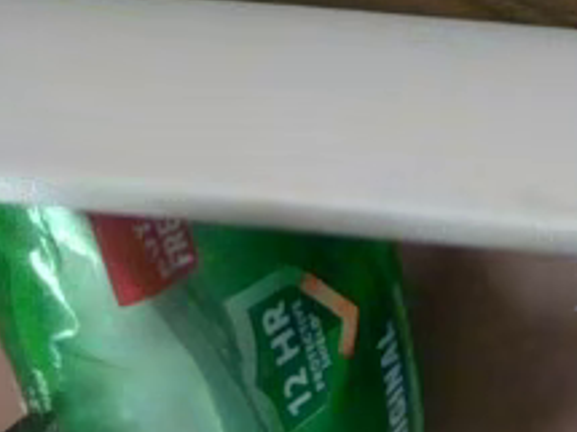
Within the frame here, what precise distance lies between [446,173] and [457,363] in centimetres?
10.1

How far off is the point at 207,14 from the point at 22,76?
0.05 meters

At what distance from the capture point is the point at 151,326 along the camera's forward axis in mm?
88

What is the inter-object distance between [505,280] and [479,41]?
1.89 inches

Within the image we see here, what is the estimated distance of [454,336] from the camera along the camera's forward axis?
0.487 ft

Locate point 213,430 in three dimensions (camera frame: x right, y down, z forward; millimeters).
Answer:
(-8, 22, 92)

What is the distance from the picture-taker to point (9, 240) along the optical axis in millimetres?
87

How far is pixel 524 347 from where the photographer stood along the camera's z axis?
0.15m

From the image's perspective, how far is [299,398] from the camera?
0.10m

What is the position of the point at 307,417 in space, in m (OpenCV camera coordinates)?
(0.002, 0.022, 0.098)

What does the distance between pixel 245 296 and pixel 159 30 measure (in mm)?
33

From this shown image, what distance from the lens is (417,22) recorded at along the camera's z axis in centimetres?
12.7

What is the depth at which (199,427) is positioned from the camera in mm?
92

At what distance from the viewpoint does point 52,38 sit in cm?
9.1

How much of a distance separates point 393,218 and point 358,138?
15 millimetres

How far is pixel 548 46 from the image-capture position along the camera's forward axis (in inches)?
4.38

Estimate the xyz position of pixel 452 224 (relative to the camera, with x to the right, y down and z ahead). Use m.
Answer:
(0.009, 0.000, 0.047)
